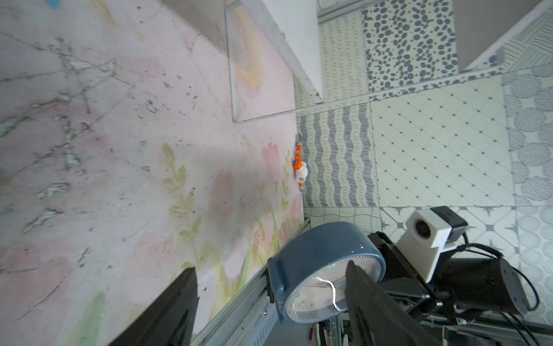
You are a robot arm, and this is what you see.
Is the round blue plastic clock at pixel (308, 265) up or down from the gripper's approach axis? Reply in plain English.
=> For pointing at the round blue plastic clock at pixel (308, 265), the required vertical shift in the gripper frame is down.
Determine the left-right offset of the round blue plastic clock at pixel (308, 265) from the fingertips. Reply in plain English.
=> In the left-right direction, the round blue plastic clock at pixel (308, 265) is displaced from the claw by 3.3 centimeters right.
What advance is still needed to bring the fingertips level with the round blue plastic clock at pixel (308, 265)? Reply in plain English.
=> The fingertips would come level with the round blue plastic clock at pixel (308, 265) after a forward move of 5.9 centimeters.
